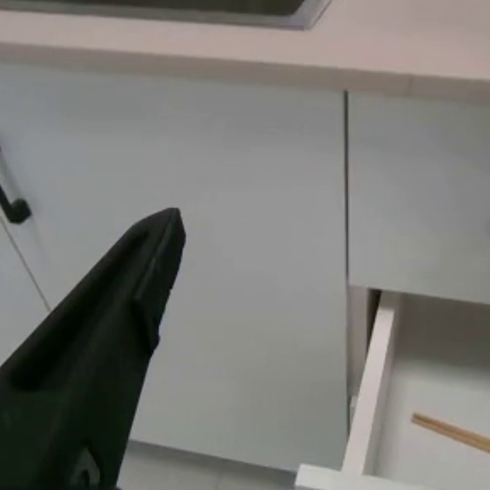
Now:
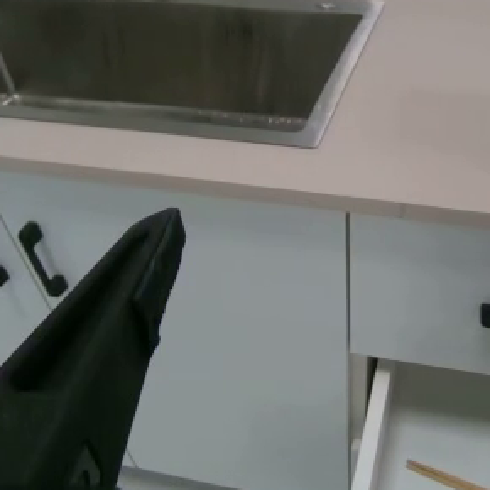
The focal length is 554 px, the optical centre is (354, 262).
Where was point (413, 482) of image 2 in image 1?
[419, 437]
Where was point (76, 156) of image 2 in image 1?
[31, 35]
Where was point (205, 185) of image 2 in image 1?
[179, 60]
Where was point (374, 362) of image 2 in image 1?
[376, 296]
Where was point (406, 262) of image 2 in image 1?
[414, 160]
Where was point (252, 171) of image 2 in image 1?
[234, 46]
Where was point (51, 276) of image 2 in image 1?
[12, 199]
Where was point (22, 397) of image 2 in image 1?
on the gripper
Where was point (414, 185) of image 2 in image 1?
[425, 57]
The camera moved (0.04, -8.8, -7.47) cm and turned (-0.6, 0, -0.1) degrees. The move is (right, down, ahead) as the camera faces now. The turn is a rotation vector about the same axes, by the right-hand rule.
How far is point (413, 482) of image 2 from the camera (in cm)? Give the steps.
Match in image 1: (419, 437)
Lens distortion: small
Without the rotation = (419, 437) rotated by (0.6, 0, 0.1) degrees = (418, 431)
Parallax in y = 431 - 482 = -51 px
Pixels from centre = 431 - 262 = 169 px
Depth = (focal length * move down - pixels from centre * move ahead) / parallax = (554 * (-8.8) - 169 * (-7.47)) / (-51) = (-4875.2 - (-1262.43)) / (-51) = -3612.77 / (-51) = 70.8 cm
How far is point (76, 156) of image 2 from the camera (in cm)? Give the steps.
Match in image 1: (31, 35)
Lens distortion: small
Without the rotation = (31, 35) rotated by (0.6, 0, 0.1) degrees = (30, 28)
Parallax in y = 28 - 156 = -128 px
Pixels from centre = 28 - 262 = -234 px
Depth = (focal length * move down - pixels from centre * move ahead) / parallax = (554 * (-8.8) - (-234) * (-7.47)) / (-128) = (-4875.2 - 1747.98) / (-128) = -6623.18 / (-128) = 51.7 cm
